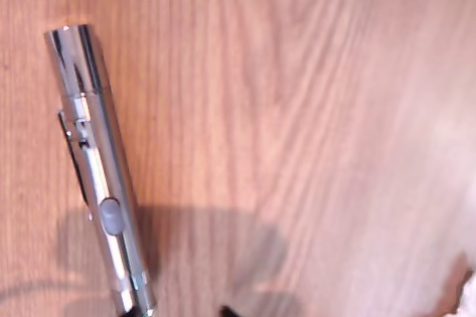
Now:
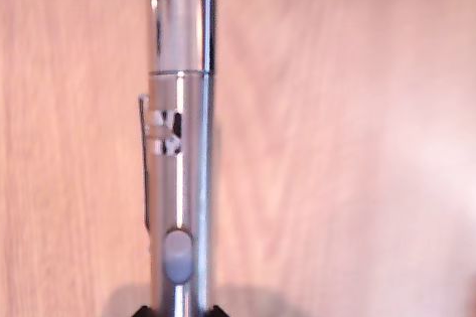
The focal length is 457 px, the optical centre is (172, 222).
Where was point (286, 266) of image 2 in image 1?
[273, 223]
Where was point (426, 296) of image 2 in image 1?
[409, 270]
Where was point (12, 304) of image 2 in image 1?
out of view
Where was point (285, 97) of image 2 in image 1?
[305, 37]
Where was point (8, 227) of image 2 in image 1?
out of view
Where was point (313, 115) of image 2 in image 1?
[332, 63]
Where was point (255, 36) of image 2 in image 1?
out of view
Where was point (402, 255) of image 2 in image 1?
[394, 226]
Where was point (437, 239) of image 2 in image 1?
[433, 214]
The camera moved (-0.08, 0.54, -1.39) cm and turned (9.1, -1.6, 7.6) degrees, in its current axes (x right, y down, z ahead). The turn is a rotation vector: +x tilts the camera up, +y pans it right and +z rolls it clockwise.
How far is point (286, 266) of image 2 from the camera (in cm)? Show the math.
Same point in image 1: (273, 223)
Lens distortion: small
Without the rotation = (273, 223) rotated by (-9.1, 1.6, -7.6) degrees = (292, 282)
Shift in y = 282 − 266 = 16 px
Pixels from centre = 282 − 222 = 60 px
Depth = (focal length × move down − pixels from centre × move ahead) / shift = (457 × 0.54 − 60 × (-1.39)) / 16 = (246.78 − (-83.4)) / 16 = 330.18 / 16 = 20.6 cm
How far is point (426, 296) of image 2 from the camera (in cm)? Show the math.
Same point in image 1: (409, 270)
Lens distortion: small
Without the rotation = (409, 270) rotated by (-9.1, 1.6, -7.6) degrees = (441, 312)
Shift in y = 312 − 296 = 16 px
Pixels from centre = 312 − 222 = 90 px
Depth = (focal length × move down − pixels from centre × move ahead) / shift = (457 × 0.54 − 90 × (-1.39)) / 16 = (246.78 − (-125.1)) / 16 = 371.88 / 16 = 23.2 cm
